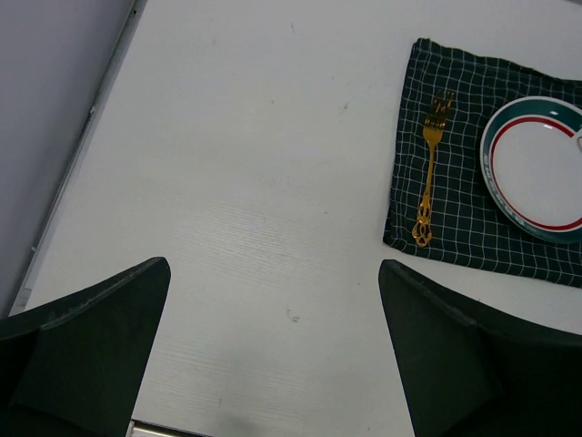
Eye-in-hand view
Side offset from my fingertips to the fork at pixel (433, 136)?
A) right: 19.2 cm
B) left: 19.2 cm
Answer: A
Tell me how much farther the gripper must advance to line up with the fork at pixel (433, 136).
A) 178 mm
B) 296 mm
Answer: B
